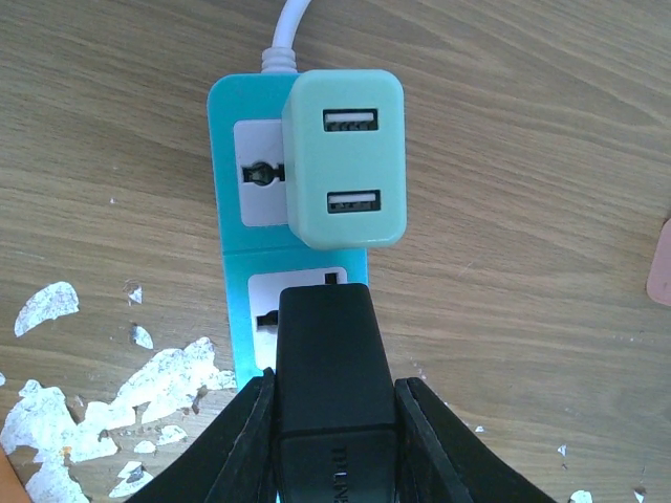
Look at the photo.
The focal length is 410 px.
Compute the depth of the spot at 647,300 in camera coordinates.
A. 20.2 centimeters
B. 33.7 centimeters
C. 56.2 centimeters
A. 20.2 centimeters

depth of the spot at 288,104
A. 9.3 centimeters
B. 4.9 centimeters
A. 9.3 centimeters

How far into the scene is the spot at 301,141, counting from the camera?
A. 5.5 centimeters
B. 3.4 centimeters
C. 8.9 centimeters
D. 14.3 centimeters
C. 8.9 centimeters

